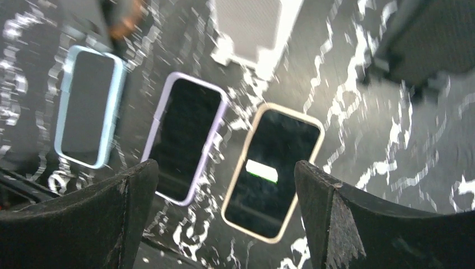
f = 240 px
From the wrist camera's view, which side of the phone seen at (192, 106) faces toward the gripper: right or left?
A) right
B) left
A
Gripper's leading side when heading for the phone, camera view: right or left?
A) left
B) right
A
